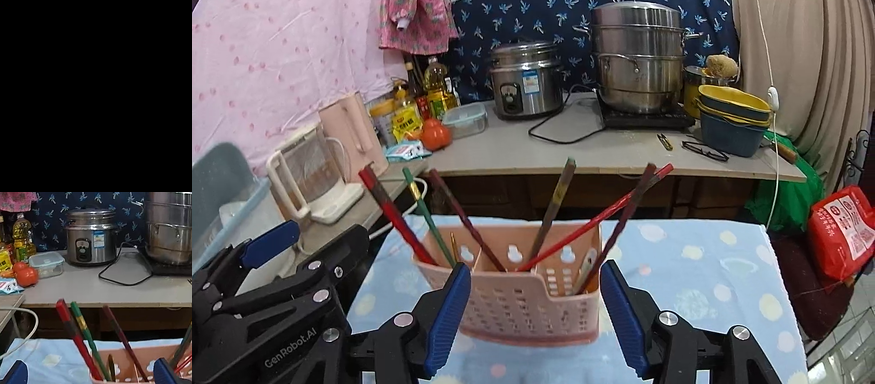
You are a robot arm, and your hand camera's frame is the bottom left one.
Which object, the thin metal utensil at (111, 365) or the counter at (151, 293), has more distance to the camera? The counter.
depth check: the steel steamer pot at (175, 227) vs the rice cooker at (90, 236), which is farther The rice cooker.
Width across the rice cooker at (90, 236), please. Around 22.9 cm.
